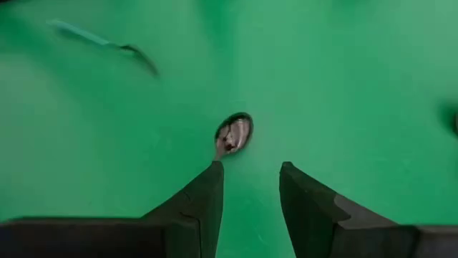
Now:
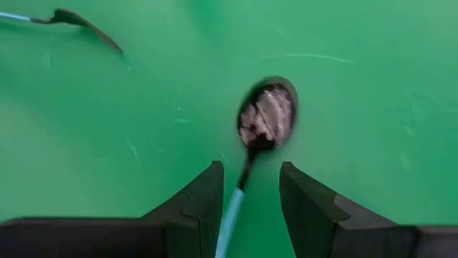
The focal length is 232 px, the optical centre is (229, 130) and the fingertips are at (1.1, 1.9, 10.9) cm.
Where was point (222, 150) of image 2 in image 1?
[204, 150]
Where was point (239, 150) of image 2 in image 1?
[214, 152]
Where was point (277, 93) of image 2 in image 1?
[245, 121]
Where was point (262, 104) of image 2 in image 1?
[233, 126]
